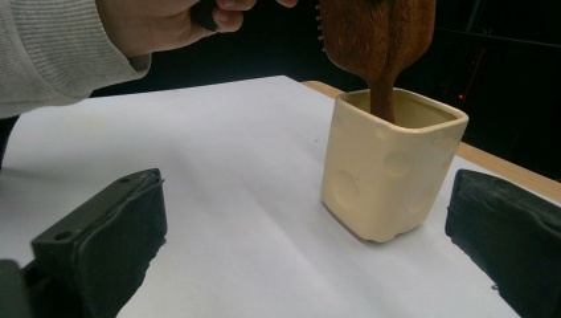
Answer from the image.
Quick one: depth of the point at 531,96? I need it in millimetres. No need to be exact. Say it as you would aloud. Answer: one thousand two hundred sixty-five millimetres
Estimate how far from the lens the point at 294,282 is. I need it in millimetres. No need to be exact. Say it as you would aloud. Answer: two hundred eight millimetres
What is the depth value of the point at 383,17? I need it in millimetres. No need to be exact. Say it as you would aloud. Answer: one hundred ninety-nine millimetres
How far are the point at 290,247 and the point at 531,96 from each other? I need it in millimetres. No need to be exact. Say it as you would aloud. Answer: one thousand five hundred forty-nine millimetres
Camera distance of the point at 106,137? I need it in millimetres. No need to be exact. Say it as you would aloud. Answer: three hundred seventy-nine millimetres
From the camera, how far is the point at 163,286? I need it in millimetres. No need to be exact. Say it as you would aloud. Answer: two hundred one millimetres
